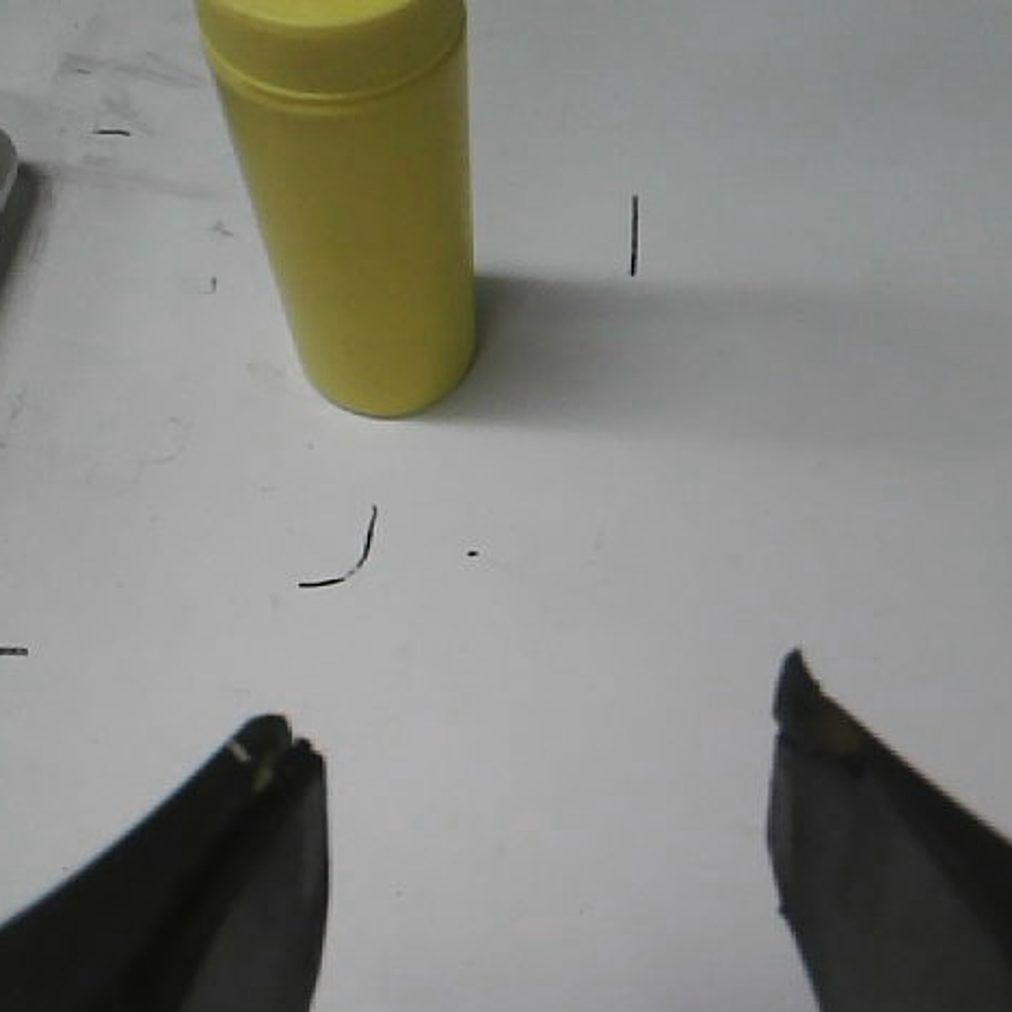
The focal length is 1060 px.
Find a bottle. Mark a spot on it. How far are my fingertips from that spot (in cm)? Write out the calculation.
Where the fingertips would meet: at (548, 786), depth ≈ 11.7 cm
Bottle: at (342, 91), depth ≈ 24.0 cm
Forward = object depth − fingertip depth = 24.0 − 11.7 = 12.3 cm
Right of the fingertips ≈ -4.3 cm
Down from the fingertips ≈ -12.2 cm
Total distance = √(forward² + right² + down²) = √(12.3² + (-4.3)² + (-12.2)²) = 17.8 cm
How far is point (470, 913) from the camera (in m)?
0.298
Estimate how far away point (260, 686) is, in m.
0.326
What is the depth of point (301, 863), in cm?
10.5
